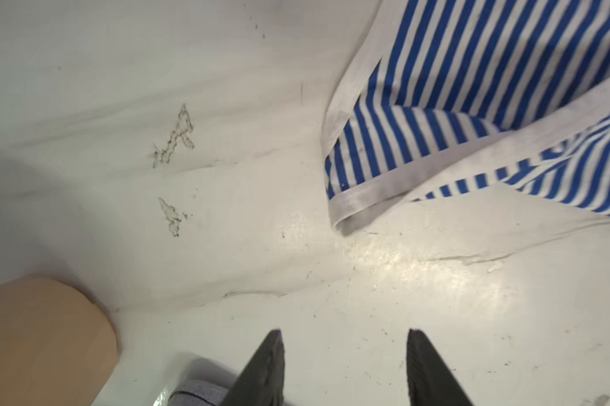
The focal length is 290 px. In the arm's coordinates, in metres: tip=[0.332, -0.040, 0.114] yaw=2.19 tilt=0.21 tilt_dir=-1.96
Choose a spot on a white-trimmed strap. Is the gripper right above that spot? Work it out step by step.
White-trimmed strap: at (389, 192)
Going straight down, the gripper lands at: (363, 221)
Error right in the picture: about 0.016 m
Error up in the picture: about 0.019 m
Picture right, in the arm's axes = (cos(yaw), sin(yaw)) = (cos(2.19), sin(2.19)) = (-0.580, 0.814)
Picture up, in the arm's axes = (-sin(yaw), cos(yaw)) = (-0.814, -0.580)
Move = error right * picture right + error up * picture up = 0.016 * (-0.580, 0.814) + 0.019 * (-0.814, -0.580) = (-0.025, 0.002) m
Target = tip + move = (0.332, -0.040) + (-0.025, 0.002) = (0.307, -0.038) m
Length of the move = sqrt((-0.025)^2 + 0.002^2) = 0.025 m
Lined up (within 0.02 m)? 0.025 >= 0.02, so no
